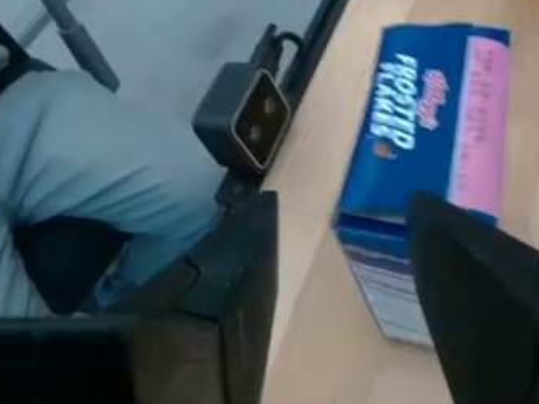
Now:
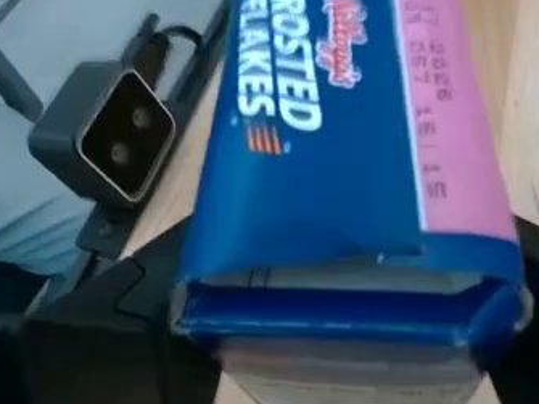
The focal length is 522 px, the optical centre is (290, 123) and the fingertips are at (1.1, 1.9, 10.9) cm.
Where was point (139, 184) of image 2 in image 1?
[266, 155]
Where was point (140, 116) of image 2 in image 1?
[269, 104]
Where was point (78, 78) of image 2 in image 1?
[227, 74]
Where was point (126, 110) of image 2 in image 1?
[261, 100]
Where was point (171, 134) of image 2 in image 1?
[286, 117]
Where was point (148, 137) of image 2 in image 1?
[273, 120]
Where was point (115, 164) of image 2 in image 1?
[251, 141]
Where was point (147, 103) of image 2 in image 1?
[273, 95]
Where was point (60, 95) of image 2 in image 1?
[214, 88]
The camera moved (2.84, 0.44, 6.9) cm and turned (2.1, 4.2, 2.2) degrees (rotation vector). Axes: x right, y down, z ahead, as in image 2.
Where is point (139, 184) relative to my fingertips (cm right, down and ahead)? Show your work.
Same point in image 1: (266, 155)
Lens distortion: small
Corrected for the turn = (266, 155) rotated by (-2.1, -4.2, -2.2) degrees = (229, 176)
Parallax in x = 229 - 139 = 90 px
Pixels from centre = 229 - 290 = -61 px
Depth = (focal length × move right - pixels from centre × move ahead) / parallax = (522 × 2.84 - (-61) × 6.9) / 90 = (1482.48 - (-420.9)) / 90 = 1903.38 / 90 = 21.1 cm
Right of the camera = (x - centre x) × depth / focal length = (139 - 290) × 21.1 / 522 = -6.1 cm
Down from the camera = (y - centre y) × depth / focal length = (184 - 123) × 21.1 / 522 = 2.5 cm
From the fingertips = (right, down, depth) - fingertips = (-6.1, 2.5, 21.1) - (1.1, 1.9, 10.9) = (-7.2, 0.6, 10.2) cm
Would the fingertips close on that exact spot? no
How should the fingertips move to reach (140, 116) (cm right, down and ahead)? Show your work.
Same point in image 1: (269, 104)
Lens distortion: small
Corrected for the turn = (269, 104) rotated by (-2.1, -4.2, -2.2) degrees = (230, 125)
Parallax in x = 230 - 140 = 90 px
Pixels from centre = 230 - 290 = -60 px
Depth = (focal length × move right - pixels from centre × move ahead) / parallax = (522 × 2.84 - (-60) × 6.9) / 90 = (1482.48 - (-414)) / 90 = 1896.48 / 90 = 21.1 cm
Right of the camera = (x - centre x) × depth / focal length = (140 - 290) × 21.1 / 522 = -6.1 cm
Down from the camera = (y - centre y) × depth / focal length = (116 - 123) × 21.1 / 522 = -0.3 cm
From the fingertips = (right, down, depth) - fingertips = (-6.1, -0.3, 21.1) - (1.1, 1.9, 10.9) = (-7.2, -2.2, 10.2) cm
Would the fingertips close on that exact spot? no
